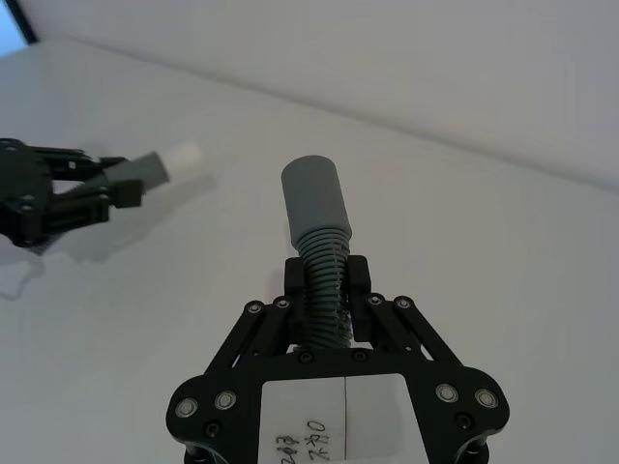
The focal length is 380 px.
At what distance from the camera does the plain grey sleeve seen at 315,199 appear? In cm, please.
18.6
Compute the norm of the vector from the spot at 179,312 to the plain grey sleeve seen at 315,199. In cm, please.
14.4
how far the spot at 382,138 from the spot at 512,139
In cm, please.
13.3
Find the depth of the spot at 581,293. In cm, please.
28.7
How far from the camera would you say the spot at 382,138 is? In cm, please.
40.9
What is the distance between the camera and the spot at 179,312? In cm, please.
26.8
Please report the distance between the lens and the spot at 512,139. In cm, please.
39.2
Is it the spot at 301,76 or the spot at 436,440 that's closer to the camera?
spot at 436,440
